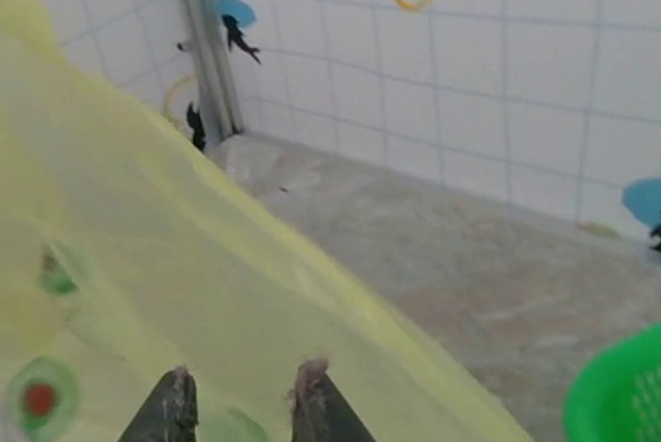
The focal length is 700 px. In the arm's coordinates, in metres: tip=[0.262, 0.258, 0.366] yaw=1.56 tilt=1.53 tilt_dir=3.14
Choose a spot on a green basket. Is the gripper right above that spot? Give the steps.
Green basket: at (653, 394)
Where the gripper would land: below the picture
Gap right in the picture ≈ 0.182 m
Gap up in the picture ≈ 0.220 m
Picture right, in the arm's axes = (cos(yaw), sin(yaw)) = (cos(1.56), sin(1.56)) = (0.011, 1.000)
Picture up, in the arm's axes = (-sin(yaw), cos(yaw)) = (-1.000, 0.011)
Move = gap right * picture right + gap up * picture up = 0.182 * (0.011, 1.000) + 0.220 * (-1.000, 0.011) = (-0.218, 0.184) m
New position = tip + move = (0.262, 0.258) + (-0.218, 0.184) = (0.044, 0.442) m
Distance to move = sqrt((-0.218)^2 + 0.184^2) = 0.285 m
Lined up (within 0.02 m)? 0.285 >= 0.02, so no
